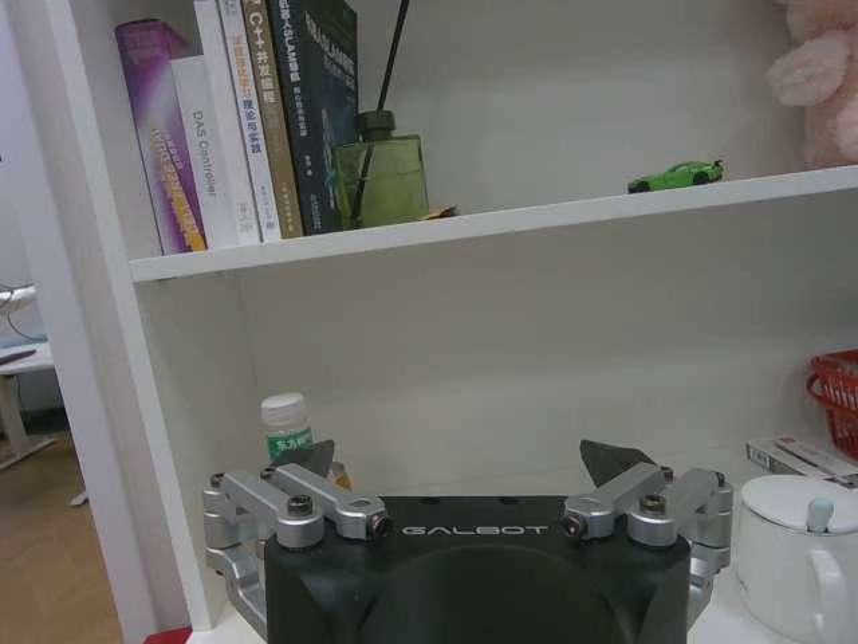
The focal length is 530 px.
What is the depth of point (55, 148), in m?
0.648
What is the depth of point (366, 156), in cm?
52.6
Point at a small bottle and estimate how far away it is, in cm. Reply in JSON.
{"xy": [284, 412], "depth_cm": 47.4}
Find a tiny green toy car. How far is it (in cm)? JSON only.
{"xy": [692, 173], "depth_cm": 47.2}
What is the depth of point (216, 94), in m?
0.457
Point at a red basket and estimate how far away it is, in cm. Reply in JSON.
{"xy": [833, 383], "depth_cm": 62.5}
